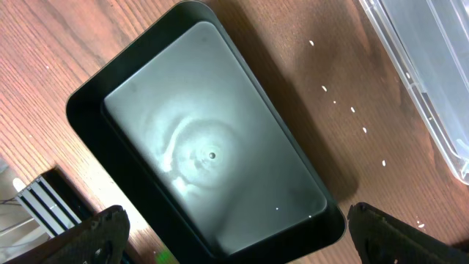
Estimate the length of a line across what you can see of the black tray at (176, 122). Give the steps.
True size ≈ 18.6 cm
Edges: (132, 202), (275, 110)
Size in the image = √((275 − 132)² + (202 − 110)²) = 170 px
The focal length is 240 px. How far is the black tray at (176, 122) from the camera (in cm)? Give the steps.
Distance from the camera = focal length × true size ÷ size in the image = 240 × 18.6 ÷ 170 = 26.3 cm
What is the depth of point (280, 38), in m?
0.24
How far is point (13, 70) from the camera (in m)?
0.28
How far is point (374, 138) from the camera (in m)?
0.25
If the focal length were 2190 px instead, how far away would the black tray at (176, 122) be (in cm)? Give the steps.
Distance from the camera = focal length × true size ÷ size in the image = 2190 × 18.6 ÷ 170 = 239.6 cm
